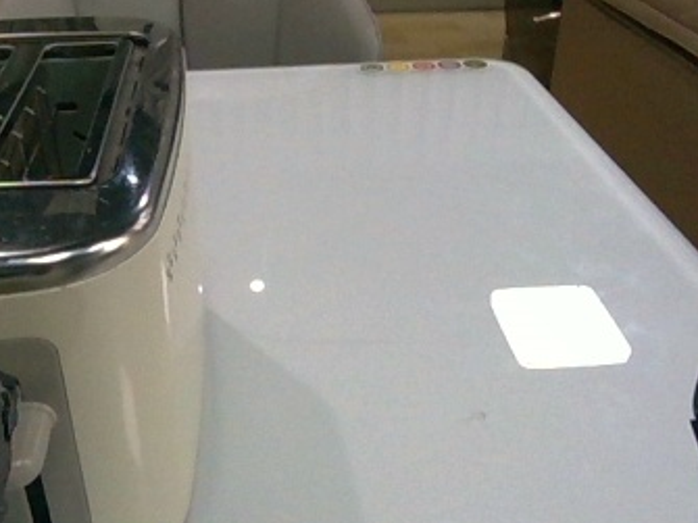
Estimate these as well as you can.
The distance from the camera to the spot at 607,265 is 59.9 cm.
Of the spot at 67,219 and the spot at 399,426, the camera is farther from the spot at 399,426.
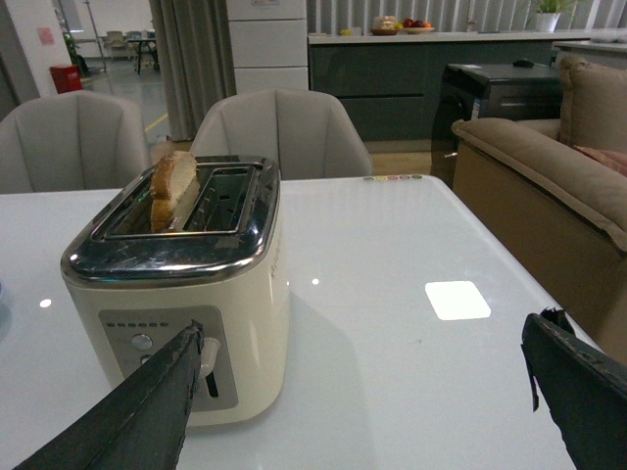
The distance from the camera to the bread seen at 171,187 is 32.8 cm.
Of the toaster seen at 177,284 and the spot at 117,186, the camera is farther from the spot at 117,186.
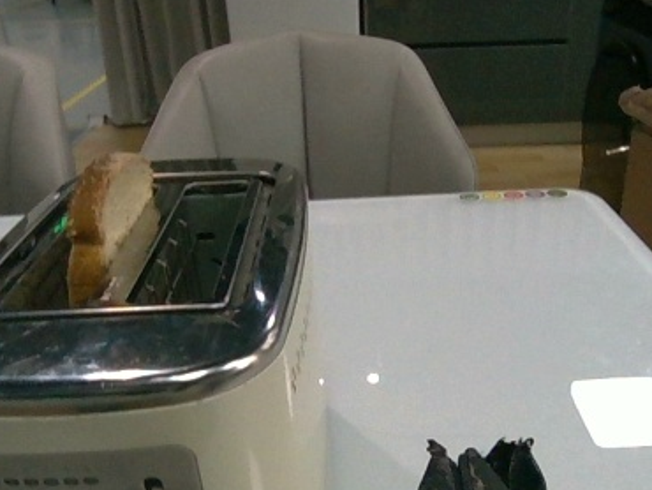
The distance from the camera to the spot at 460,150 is 98.2 cm.
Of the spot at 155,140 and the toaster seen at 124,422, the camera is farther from the spot at 155,140.
